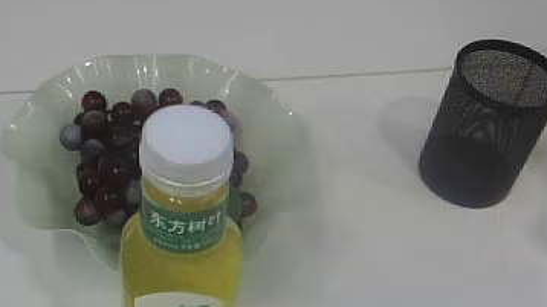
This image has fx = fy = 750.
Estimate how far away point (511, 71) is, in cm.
59.5
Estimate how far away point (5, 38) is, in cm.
67.4
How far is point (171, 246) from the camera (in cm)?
35.1
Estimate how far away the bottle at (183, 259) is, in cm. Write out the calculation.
Real size ≈ 5.8 cm
Edges: (121, 259), (240, 259)
Size in the image = 240 − 121 = 119 px
Depth = focal length × real size ÷ size in the image = 750 × 5.8 ÷ 119 = 36.6 cm
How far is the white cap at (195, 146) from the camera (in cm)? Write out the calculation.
Real size ≈ 3.9 cm
Edges: (141, 140), (232, 150)
Size in the image = √((232 − 141)² + (150 − 140)²) = 92 px
Depth = focal length × real size ÷ size in the image = 750 × 3.9 ÷ 92 = 31.8 cm
